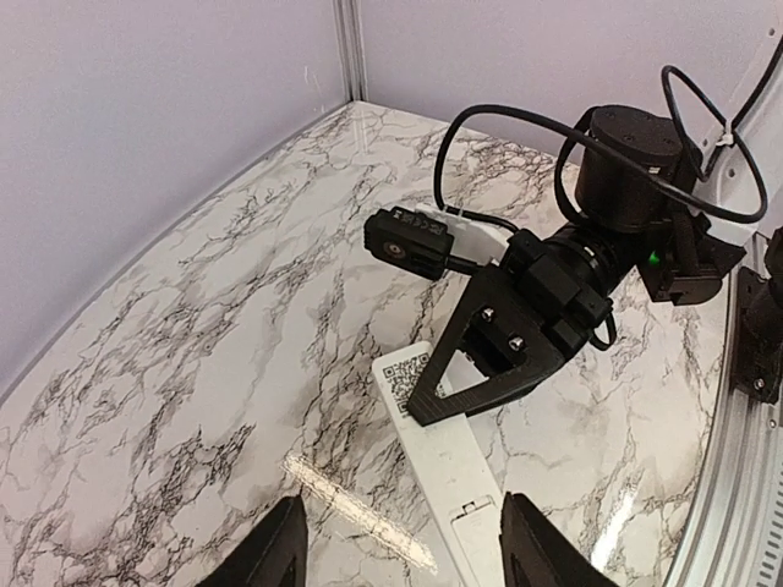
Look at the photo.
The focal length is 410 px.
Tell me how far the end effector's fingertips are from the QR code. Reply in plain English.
About 11.9 cm straight-line.
